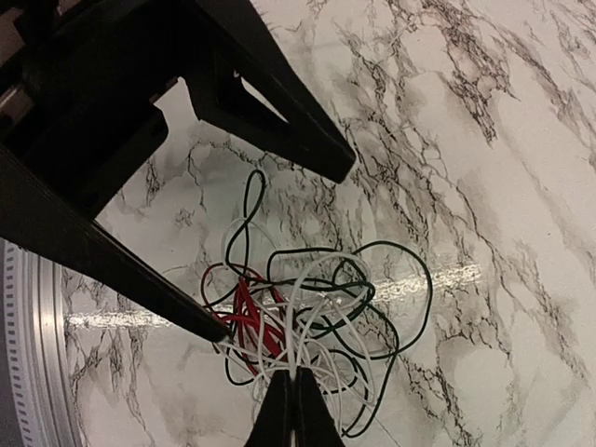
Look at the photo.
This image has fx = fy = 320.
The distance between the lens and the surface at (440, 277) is 18.9 centimetres.
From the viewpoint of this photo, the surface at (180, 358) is 20.9 centimetres away.
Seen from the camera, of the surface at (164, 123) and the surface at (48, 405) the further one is the surface at (48, 405).
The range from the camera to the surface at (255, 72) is 8.7 centimetres.
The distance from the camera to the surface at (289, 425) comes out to 6.8 centimetres.
